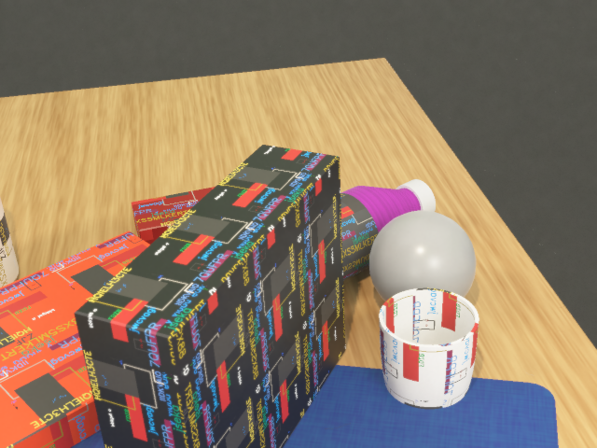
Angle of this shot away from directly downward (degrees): 60°
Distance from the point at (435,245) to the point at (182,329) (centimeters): 21.8 cm
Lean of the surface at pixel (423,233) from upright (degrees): 66°
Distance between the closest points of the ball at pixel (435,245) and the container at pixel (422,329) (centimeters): 1.2 cm
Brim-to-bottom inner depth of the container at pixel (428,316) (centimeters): 4.2 cm
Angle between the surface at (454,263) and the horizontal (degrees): 63°
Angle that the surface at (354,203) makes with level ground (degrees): 14°
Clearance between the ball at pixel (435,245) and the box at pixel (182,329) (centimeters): 3.4 cm
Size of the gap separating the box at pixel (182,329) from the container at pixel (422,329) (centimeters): 2.6 cm
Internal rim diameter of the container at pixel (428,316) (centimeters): 5.0 cm
